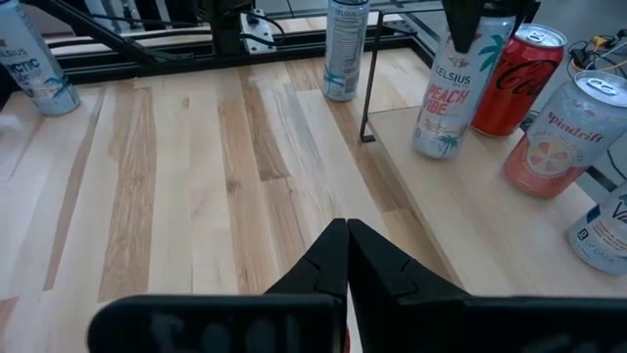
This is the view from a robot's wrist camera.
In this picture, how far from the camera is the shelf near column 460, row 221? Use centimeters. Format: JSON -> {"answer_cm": 32.6}
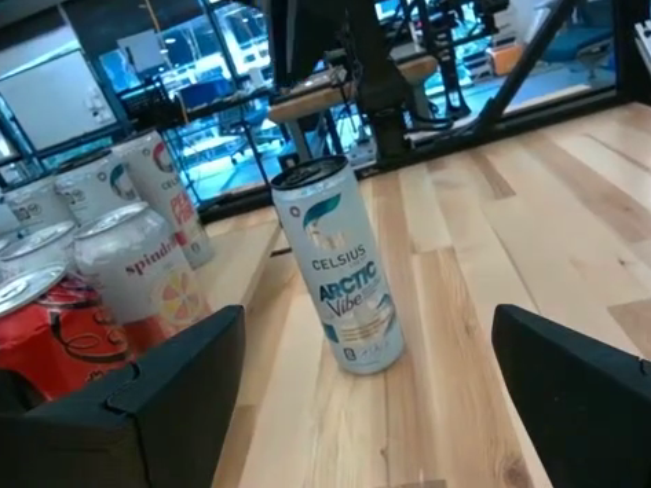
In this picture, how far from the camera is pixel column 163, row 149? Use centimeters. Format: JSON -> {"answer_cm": 45.7}
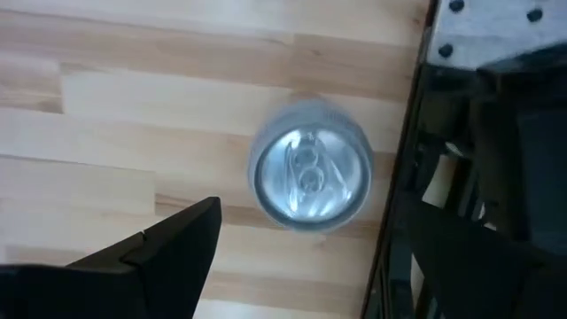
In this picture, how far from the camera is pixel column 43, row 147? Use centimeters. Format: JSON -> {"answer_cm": 28.4}
